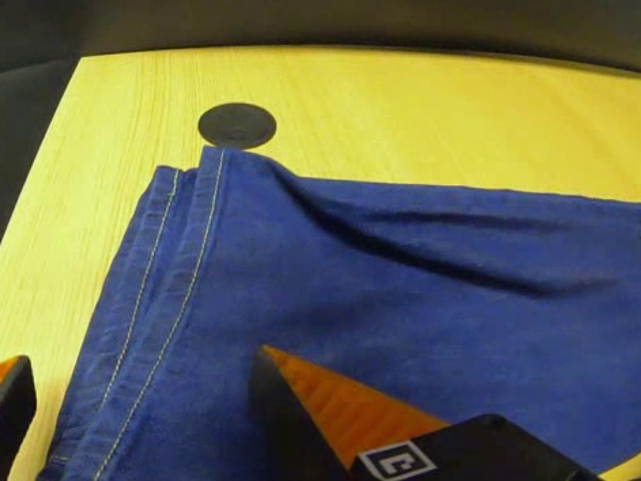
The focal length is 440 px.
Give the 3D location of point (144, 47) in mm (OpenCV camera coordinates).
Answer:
(-133, -180, 301)

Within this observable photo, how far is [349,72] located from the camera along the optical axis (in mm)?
348

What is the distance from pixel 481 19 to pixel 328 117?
0.225 metres

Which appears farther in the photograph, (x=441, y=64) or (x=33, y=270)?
(x=441, y=64)

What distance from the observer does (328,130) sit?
11.85 inches

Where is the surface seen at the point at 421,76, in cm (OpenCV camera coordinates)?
(10.2, -15.6, 36.5)

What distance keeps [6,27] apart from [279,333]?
0.319 m

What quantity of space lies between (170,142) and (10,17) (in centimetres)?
17.9

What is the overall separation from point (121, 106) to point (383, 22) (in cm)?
24.8

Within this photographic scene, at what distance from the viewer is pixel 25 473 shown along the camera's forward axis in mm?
130

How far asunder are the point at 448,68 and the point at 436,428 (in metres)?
0.373

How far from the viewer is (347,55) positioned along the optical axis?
0.363 m

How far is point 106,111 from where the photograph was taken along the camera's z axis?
0.886 ft

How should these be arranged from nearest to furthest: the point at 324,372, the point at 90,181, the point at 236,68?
the point at 324,372 < the point at 90,181 < the point at 236,68

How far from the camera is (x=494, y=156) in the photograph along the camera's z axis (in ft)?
1.058

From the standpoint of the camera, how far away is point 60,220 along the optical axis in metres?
0.212

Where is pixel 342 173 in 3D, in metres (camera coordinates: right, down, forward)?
(0.015, -0.047, 0.278)

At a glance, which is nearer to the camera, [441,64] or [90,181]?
[90,181]

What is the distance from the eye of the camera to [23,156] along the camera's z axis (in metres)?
0.311

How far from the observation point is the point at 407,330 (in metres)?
0.193

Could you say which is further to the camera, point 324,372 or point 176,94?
point 176,94

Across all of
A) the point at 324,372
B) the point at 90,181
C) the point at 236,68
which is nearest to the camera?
the point at 324,372

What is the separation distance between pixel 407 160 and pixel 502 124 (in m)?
0.125
